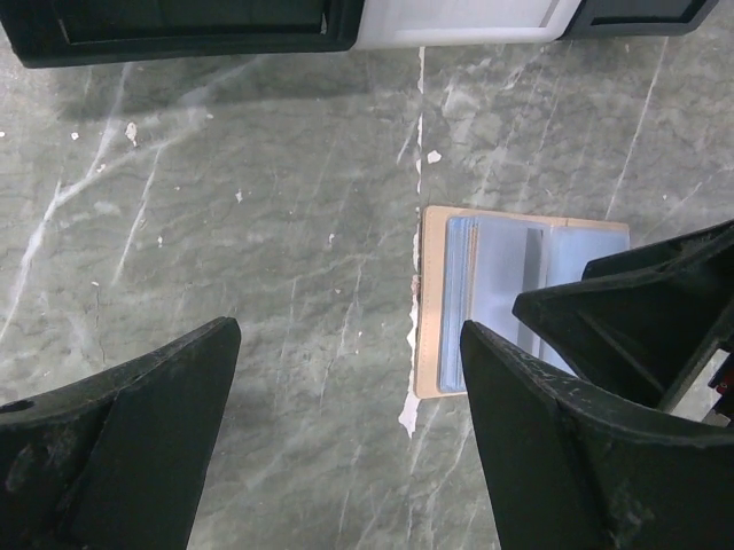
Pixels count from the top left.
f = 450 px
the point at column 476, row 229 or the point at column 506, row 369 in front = the point at column 506, row 369
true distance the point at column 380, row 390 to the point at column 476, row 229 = 4.1 inches
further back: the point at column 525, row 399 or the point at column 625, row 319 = the point at column 625, row 319
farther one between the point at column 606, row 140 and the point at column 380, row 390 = the point at column 606, row 140
